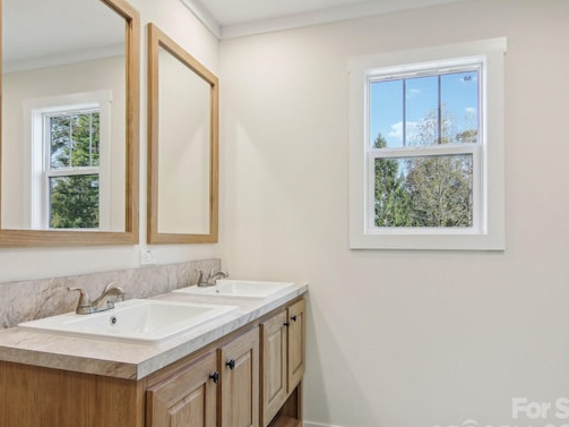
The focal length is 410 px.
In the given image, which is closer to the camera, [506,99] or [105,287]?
[105,287]

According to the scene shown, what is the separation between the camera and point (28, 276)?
131 cm

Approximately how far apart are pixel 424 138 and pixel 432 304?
3.04 ft

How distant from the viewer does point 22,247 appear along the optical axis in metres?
1.28

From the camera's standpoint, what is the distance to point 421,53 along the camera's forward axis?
91.0 inches

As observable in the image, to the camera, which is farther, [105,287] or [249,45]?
[249,45]

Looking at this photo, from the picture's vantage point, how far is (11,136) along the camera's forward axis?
4.11ft

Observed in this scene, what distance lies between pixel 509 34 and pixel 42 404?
2.56 metres

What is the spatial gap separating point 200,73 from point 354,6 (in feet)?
3.16

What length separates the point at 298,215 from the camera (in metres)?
2.47

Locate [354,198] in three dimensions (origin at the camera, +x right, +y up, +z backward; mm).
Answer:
(397, 82, -2369)

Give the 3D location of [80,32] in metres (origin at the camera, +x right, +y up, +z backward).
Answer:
(-0.79, 0.70, -1.58)

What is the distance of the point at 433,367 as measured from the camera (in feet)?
7.32

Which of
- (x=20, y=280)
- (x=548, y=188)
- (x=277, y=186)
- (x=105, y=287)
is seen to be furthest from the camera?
(x=277, y=186)

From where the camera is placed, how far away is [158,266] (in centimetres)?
197

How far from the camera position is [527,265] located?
2134mm

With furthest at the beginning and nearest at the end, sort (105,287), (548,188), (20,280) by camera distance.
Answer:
(548,188) > (105,287) > (20,280)

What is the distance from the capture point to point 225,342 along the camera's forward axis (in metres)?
1.40

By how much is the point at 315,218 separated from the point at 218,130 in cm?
84

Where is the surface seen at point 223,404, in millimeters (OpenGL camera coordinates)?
(-203, -635, -1349)

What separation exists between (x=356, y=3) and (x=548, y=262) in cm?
172

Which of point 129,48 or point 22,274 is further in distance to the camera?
point 129,48

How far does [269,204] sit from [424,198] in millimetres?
899
